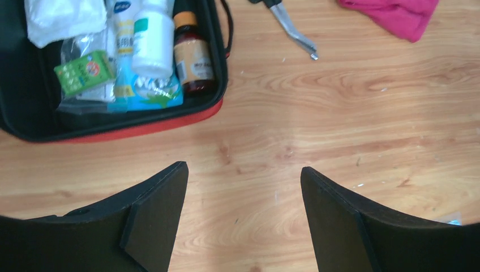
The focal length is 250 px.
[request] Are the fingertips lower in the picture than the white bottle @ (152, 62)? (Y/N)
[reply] Y
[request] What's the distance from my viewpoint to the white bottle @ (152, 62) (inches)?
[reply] 10.5 inches
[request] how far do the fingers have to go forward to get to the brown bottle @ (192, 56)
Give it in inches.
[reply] 6.9 inches
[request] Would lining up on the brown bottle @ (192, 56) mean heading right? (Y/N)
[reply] N
